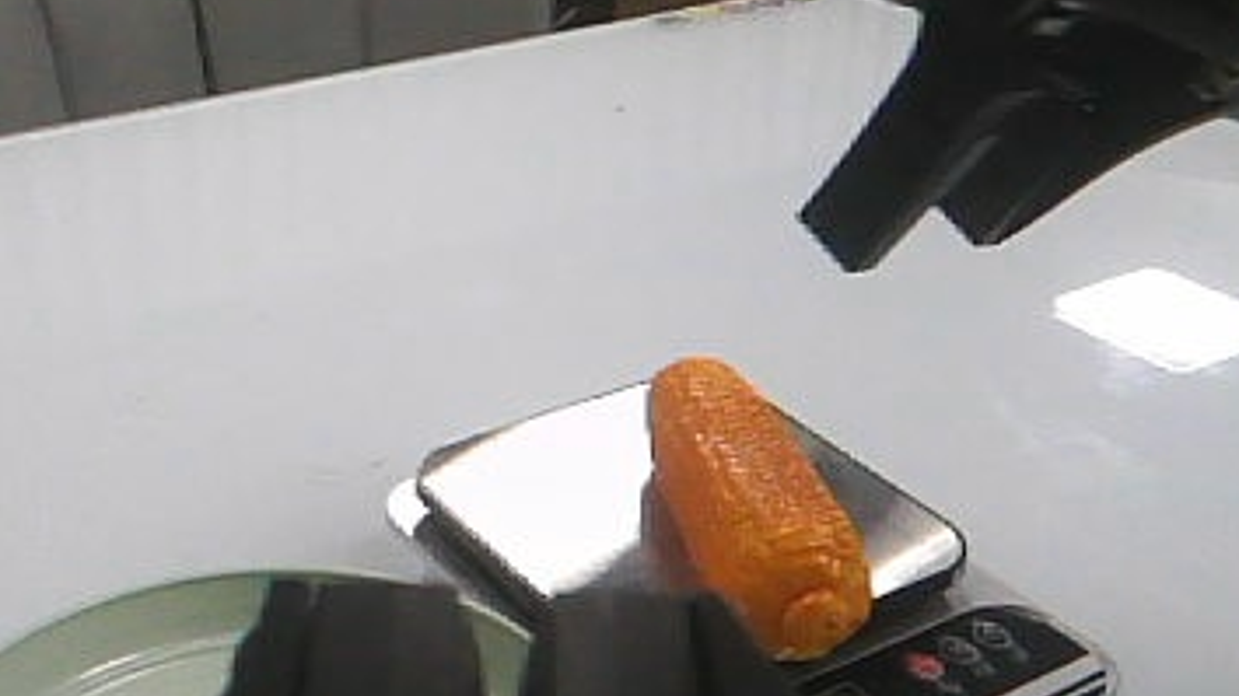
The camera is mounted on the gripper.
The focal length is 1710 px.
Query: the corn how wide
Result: Approx. 0.04 m.
